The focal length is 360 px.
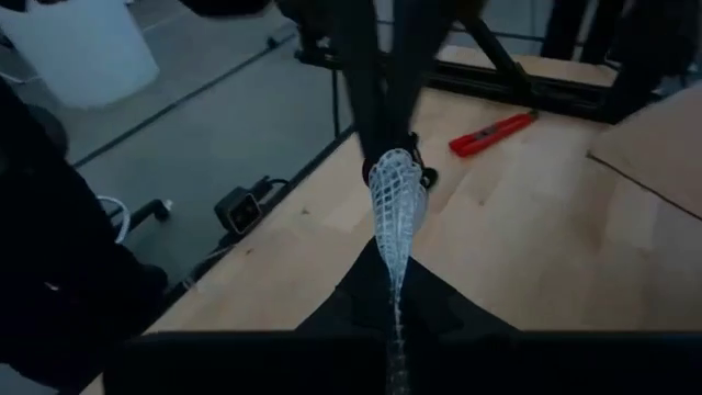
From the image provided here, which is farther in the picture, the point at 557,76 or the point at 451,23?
the point at 557,76

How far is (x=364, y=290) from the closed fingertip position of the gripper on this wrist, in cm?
3.6

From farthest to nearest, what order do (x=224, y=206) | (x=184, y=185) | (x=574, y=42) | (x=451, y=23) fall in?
(x=184, y=185) → (x=574, y=42) → (x=224, y=206) → (x=451, y=23)

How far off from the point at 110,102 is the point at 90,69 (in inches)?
9.47

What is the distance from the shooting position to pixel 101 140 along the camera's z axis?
6.834 feet

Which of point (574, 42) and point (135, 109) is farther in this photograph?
point (135, 109)

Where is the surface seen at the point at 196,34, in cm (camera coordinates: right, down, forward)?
(-139.8, -147.1, 315.8)

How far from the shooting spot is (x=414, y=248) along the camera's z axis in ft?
1.397

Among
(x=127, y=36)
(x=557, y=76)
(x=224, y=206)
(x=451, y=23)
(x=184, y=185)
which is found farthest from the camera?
(x=127, y=36)

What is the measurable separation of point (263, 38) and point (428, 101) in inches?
104.39

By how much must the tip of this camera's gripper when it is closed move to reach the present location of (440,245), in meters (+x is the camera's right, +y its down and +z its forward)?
(0.093, 0.036, 0.315)

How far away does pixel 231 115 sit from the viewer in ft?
6.912

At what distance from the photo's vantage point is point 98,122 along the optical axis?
7.395 ft

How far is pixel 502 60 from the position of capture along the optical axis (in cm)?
58.9

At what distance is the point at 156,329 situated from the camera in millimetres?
389

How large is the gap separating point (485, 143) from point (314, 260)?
1.024ft

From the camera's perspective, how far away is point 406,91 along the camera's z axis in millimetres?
120

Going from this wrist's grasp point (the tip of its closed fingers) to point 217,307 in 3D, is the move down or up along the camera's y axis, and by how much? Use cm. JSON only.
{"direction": "down", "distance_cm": 10.4}

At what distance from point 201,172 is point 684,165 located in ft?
5.928

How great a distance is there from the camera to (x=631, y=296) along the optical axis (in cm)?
35.2

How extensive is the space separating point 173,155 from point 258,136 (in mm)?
456

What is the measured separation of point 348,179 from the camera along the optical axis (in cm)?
52.9

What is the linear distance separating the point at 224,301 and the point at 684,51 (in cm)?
62.9

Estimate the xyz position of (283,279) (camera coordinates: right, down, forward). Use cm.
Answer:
(-8.1, 9.4, 41.6)

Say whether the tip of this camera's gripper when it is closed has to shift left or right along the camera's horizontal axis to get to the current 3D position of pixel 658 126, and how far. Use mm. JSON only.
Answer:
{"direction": "right", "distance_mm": 211}

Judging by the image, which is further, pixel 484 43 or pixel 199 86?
pixel 199 86

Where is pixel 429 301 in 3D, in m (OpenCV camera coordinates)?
(0.015, 0.020, 0.070)
